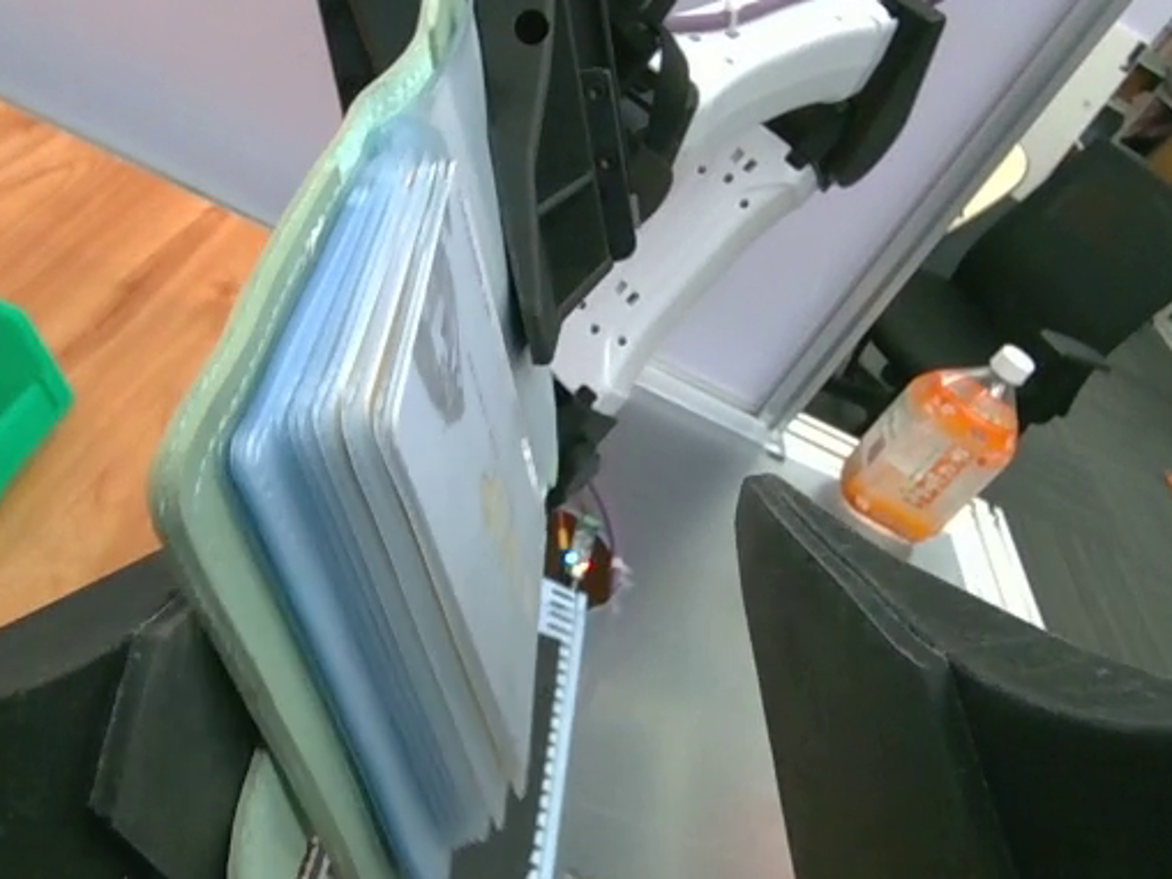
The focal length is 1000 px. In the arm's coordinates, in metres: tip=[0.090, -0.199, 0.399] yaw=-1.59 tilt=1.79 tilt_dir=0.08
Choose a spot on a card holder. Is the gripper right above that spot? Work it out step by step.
Card holder: pixel (245, 485)
Spot straight below the gripper: below the picture
Error right in the picture ≈ -0.039 m
Error up in the picture ≈ -0.043 m (as if seen from straight overhead; perspective puts the point's pixel above the landing spot)
Picture right, in the arm's axes = (cos(yaw), sin(yaw)) = (cos(-1.59), sin(-1.59)) = (-0.019, -1.000)
Picture up, in the arm's axes = (-sin(yaw), cos(yaw)) = (1.000, -0.019)
Move = error right * picture right + error up * picture up = -0.039 * (-0.019, -1.000) + (-0.043) * (1.000, -0.019) = (-0.042, 0.040) m
Target = tip + move = (0.090, -0.199) + (-0.042, 0.040) = (0.048, -0.159) m
Length of the move = sqrt((-0.042)^2 + 0.040^2) = 0.058 m
Lined up (within 0.02 m)? 0.058 >= 0.02, so no
